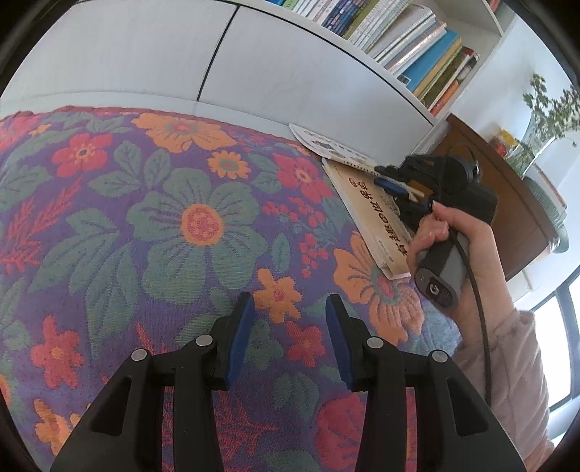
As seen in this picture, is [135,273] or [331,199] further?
[331,199]

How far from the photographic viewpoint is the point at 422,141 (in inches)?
17.03

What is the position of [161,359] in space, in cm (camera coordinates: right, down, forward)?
(-4.7, 4.4, 6.5)

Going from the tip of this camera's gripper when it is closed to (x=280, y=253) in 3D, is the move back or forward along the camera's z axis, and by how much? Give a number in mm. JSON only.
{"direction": "forward", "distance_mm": 21}

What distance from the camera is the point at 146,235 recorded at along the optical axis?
0.363 feet

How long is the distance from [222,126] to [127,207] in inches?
6.82

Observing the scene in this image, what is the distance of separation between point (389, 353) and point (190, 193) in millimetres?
152

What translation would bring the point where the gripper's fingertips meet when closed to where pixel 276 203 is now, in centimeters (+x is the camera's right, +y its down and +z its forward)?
(-0.9, -6.7, 5.2)

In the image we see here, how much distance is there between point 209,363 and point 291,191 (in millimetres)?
168

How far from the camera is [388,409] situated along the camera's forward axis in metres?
0.04

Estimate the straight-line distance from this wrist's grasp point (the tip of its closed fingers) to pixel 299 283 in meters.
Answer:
0.02

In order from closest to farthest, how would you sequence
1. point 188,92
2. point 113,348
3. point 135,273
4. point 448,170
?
point 113,348, point 135,273, point 448,170, point 188,92

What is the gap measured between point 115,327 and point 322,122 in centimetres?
41.5

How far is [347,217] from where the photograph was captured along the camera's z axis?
0.740 feet

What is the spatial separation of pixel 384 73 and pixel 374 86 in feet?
0.12

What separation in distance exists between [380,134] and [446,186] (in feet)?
0.93

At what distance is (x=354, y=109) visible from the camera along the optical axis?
350mm

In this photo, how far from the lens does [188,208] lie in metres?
0.14

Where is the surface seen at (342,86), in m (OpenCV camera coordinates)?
(0.094, -0.268, 0.308)

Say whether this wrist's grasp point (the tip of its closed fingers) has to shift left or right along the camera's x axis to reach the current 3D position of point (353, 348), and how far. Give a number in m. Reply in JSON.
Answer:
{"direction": "right", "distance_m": 0.025}

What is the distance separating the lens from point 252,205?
0.552 ft

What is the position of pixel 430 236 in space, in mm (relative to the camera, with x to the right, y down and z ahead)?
(107, -5, 143)

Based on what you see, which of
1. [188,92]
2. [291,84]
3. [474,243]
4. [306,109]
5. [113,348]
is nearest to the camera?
[113,348]

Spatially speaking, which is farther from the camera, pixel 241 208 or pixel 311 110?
pixel 311 110

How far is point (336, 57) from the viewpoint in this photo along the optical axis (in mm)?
261

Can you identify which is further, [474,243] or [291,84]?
[291,84]

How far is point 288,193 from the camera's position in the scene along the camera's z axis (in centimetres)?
20.0
